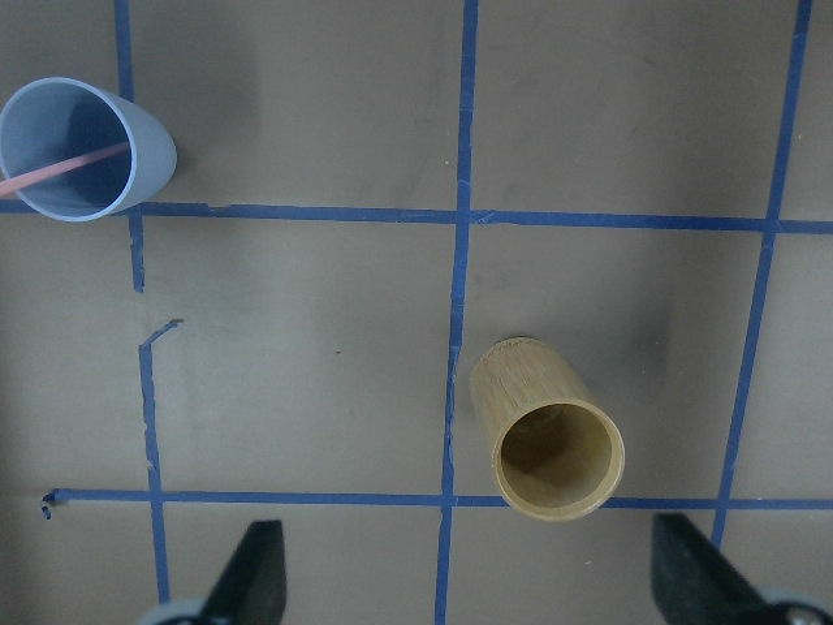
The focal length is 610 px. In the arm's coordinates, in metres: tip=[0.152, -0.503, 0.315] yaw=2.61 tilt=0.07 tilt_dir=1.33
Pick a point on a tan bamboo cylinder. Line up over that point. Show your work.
Tan bamboo cylinder: pixel (546, 449)
Spot straight below the gripper: (426, 314)
Gap right in the image ≈ 0.087 m
Gap up in the image ≈ -0.099 m
Image right, in the arm's axes = (cos(yaw), sin(yaw)) = (cos(2.61), sin(2.61)) = (-0.862, 0.507)
Image up, in the arm's axes = (-sin(yaw), cos(yaw)) = (-0.507, -0.862)
Move = gap right × image right + gap up × image up = 0.087 × (-0.862, 0.507) + (-0.099) × (-0.507, -0.862) = (-0.025, 0.129) m
Goal = tip + move = (0.152, -0.503) + (-0.025, 0.129) = (0.127, -0.374) m
Distance to move = √((-0.025)² + 0.129²) = 0.131 m
Already lined up (within 0.02 m)? 0.131 ≥ 0.02, so no
